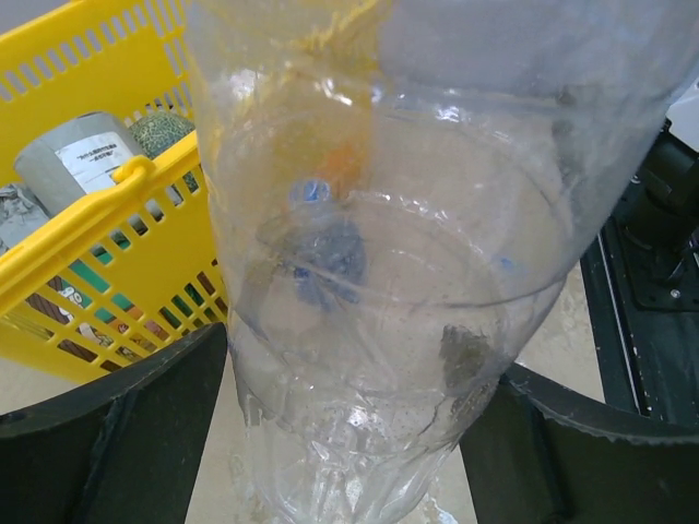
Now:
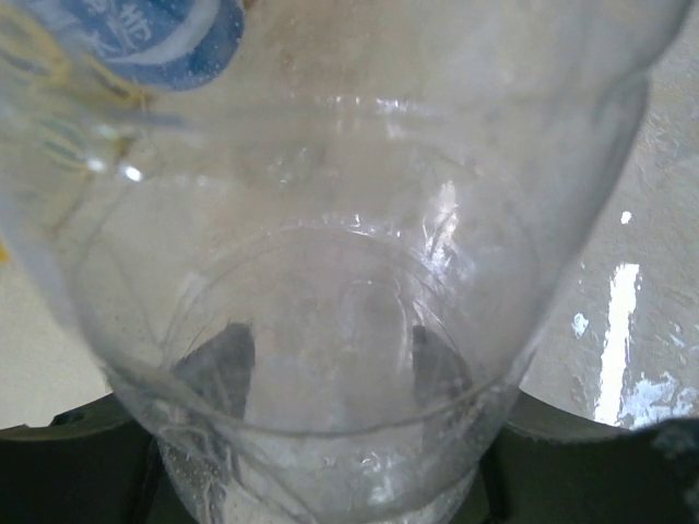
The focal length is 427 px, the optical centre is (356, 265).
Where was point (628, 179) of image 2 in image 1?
[534, 346]
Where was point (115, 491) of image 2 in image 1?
on the gripper
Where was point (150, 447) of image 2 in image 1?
on the gripper
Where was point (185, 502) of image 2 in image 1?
on the gripper
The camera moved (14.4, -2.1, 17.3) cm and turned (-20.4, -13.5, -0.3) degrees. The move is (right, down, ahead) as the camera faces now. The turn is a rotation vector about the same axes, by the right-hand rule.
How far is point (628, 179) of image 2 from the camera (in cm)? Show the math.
Match in image 1: (534, 346)
Lens distortion: small
With the camera's turn undone = (534, 346) rotated by (20.4, 13.5, 0.3) degrees = (667, 193)
Disparity in x = 667 - 628 = 39 px
Pixels from centre = 667 - 356 = 311 px
Depth = (focal length * move right - pixels from centre * move ahead) / disparity = (427 * 14.4 - 311 * 17.3) / 39 = (6148.8 - 5380.3) / 39 = 768.5 / 39 = 19.7 cm
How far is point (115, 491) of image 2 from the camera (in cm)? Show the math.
Match in image 1: it moves with the camera, so can't triangulate
Depth by eye ~ 6.2 cm
